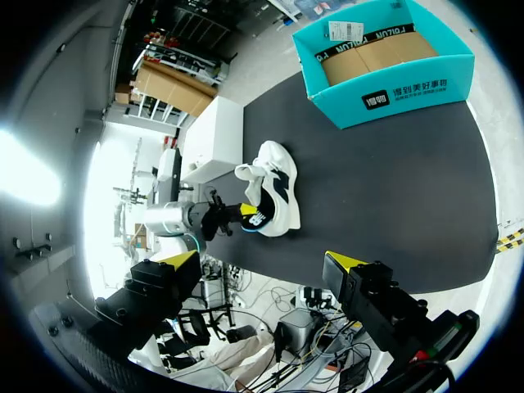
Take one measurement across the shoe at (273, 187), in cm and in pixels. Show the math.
Physical span ~ 13.6 cm
Endpoints: (245, 192), (294, 185)
Span in the image = sqrt((294 - 245)**2 + (192 - 185)**2) = 49 px
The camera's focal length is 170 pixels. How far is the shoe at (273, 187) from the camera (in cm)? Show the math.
Distance from the camera = focal length * physical span / span in the image = 170 * 13.6 / 49 = 47.2 cm
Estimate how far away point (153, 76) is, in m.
2.225
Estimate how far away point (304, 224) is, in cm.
45.4
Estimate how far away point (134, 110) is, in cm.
372.3
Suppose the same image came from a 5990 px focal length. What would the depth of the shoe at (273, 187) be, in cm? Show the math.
Distance from the camera = focal length * physical span / span in the image = 5990 * 13.6 / 49 = 1662.5 cm
